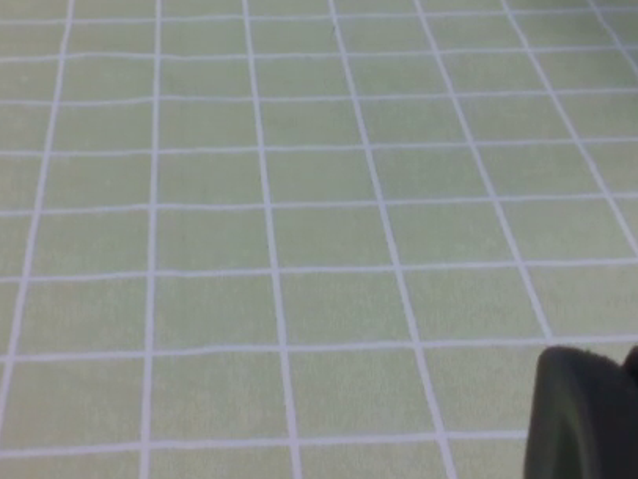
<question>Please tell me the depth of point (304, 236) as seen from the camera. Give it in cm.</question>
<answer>38.9</answer>
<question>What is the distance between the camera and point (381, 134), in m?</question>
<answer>0.445</answer>
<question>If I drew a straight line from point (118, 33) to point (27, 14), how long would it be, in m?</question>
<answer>0.055</answer>
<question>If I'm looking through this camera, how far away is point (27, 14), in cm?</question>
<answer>51.0</answer>
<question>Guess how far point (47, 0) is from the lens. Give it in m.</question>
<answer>0.522</answer>
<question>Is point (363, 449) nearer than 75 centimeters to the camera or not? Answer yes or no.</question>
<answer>Yes.</answer>
